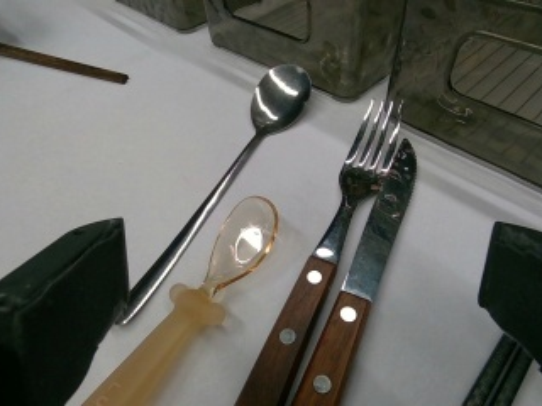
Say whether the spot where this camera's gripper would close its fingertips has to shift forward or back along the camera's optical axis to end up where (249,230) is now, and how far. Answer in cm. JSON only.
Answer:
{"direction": "forward", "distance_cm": 5.7}

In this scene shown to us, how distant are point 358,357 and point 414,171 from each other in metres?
0.101

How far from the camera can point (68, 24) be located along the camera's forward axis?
0.374 metres

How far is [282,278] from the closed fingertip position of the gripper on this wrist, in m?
0.055

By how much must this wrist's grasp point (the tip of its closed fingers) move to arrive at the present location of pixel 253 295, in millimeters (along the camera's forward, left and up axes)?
(45, 15, -33)

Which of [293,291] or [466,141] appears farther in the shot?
[466,141]

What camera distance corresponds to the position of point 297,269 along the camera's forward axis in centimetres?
16.3

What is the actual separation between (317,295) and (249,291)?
0.030m

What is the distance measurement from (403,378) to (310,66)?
0.189m

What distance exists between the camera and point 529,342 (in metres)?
0.075

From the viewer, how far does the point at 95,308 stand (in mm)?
72

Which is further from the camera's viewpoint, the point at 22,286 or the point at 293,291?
the point at 293,291

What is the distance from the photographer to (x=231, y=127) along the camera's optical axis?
0.764 ft

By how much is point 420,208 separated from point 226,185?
0.328ft

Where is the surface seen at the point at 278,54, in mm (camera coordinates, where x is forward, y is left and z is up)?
(257, -5, 104)

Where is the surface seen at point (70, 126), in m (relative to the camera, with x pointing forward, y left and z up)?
(0.253, 0.140, 0.054)

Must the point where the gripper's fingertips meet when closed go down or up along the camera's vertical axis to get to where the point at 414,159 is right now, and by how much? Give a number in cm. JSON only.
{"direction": "up", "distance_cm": 3.0}

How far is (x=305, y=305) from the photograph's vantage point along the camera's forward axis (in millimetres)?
143

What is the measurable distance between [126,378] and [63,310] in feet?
0.254

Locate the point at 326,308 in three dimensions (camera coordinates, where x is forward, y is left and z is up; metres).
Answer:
(0.149, -0.022, -0.043)

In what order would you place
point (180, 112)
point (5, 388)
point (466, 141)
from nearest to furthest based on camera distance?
point (5, 388) < point (466, 141) < point (180, 112)

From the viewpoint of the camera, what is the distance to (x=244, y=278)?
0.163 m

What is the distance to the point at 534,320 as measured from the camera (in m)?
0.073

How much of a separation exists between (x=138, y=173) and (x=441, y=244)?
6.47 inches

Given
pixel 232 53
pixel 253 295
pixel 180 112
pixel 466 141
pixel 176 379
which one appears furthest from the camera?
pixel 232 53

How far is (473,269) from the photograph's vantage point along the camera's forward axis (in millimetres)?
156

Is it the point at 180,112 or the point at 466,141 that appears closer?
the point at 466,141
